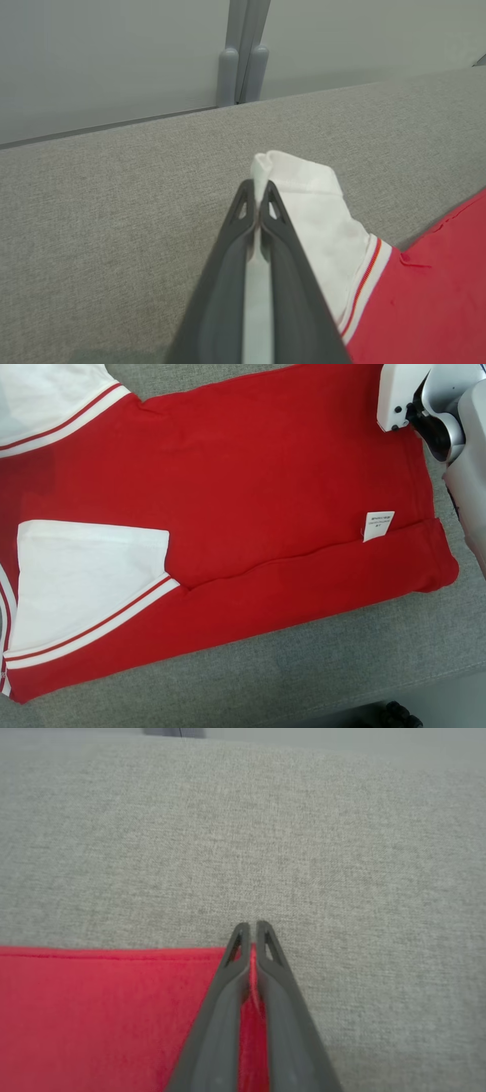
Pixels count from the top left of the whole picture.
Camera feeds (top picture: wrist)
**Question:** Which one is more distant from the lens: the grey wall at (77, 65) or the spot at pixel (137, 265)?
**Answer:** grey wall at (77, 65)

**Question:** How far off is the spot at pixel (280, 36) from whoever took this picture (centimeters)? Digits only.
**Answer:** 48.3

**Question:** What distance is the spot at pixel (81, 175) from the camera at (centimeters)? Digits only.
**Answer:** 19.1

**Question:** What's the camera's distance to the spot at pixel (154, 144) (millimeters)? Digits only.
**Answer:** 217

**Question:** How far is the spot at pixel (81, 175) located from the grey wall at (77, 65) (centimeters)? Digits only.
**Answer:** 31.2

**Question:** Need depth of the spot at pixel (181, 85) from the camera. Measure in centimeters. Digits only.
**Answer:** 50.9

